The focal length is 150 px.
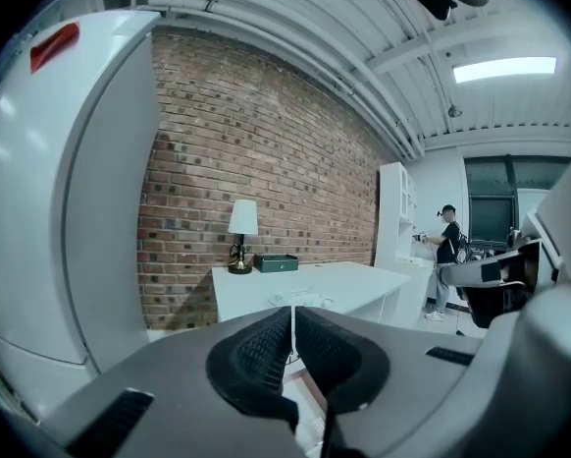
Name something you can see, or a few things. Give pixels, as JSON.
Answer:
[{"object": "person", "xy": [446, 260]}]

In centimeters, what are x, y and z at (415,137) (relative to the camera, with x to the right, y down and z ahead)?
(206.9, -151.0, 169.7)

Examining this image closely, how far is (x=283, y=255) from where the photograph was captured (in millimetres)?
1081

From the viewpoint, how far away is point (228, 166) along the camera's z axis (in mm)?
861

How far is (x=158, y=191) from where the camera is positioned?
0.67m

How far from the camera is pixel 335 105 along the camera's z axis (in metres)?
1.37

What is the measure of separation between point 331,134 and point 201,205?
4.456ft

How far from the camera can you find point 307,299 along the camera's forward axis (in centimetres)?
43.6

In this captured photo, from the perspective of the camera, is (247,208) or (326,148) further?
(326,148)

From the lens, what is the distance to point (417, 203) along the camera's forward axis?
225.5 cm

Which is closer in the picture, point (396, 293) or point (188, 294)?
point (188, 294)

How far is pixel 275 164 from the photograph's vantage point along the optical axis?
1027mm

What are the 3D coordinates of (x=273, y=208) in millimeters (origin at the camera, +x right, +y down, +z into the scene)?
(-86, -141, 1033)

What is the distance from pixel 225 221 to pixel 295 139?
0.85 m

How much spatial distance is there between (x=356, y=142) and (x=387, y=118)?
688 mm

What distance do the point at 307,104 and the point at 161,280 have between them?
5.826 ft

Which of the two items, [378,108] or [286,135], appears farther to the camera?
[378,108]

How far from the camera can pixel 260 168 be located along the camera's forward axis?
0.97m
